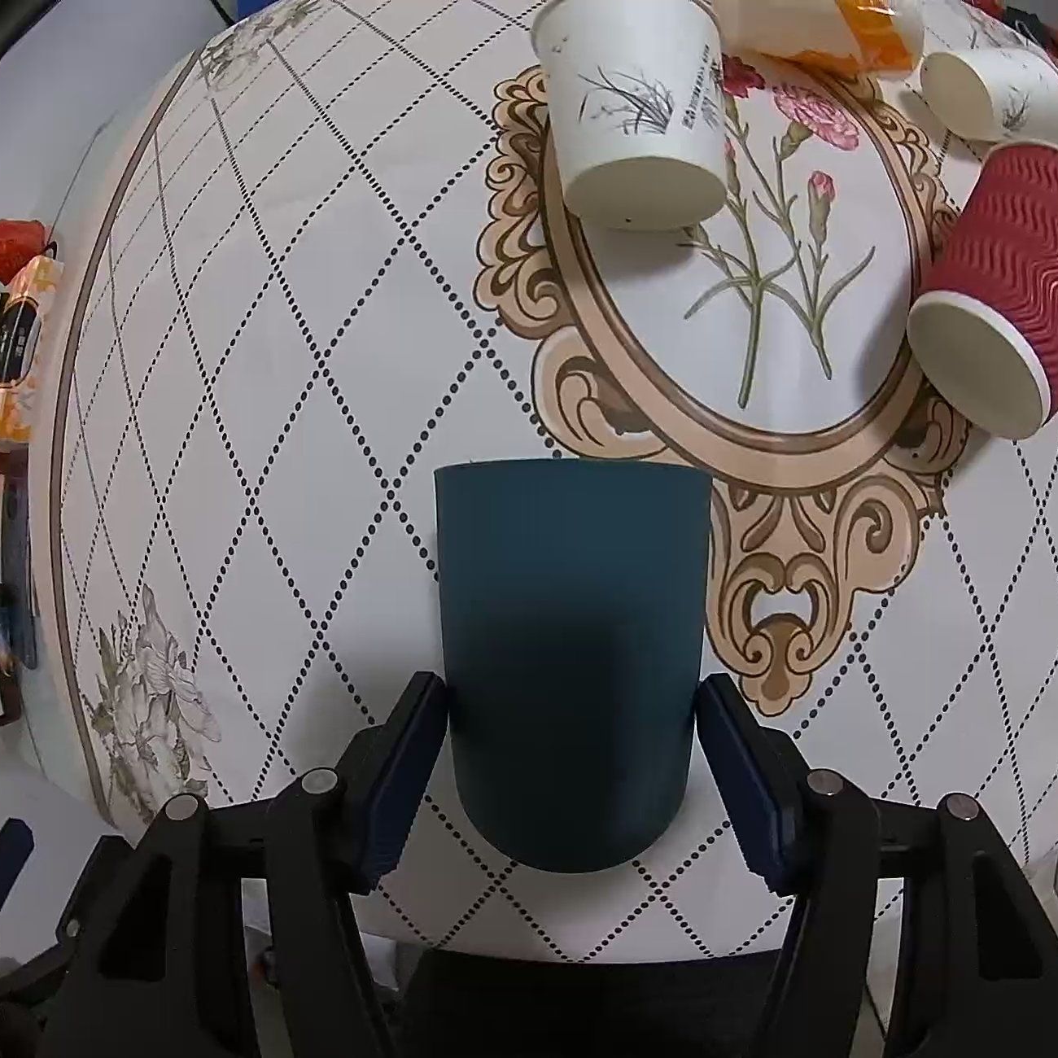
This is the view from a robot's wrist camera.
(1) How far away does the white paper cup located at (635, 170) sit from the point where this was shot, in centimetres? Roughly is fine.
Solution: about 11 cm
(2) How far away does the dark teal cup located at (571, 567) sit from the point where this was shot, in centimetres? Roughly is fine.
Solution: about 9 cm
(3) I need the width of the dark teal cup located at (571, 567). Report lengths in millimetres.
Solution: about 57 mm
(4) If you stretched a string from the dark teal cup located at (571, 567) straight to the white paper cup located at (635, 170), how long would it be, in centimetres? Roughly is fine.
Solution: about 11 cm
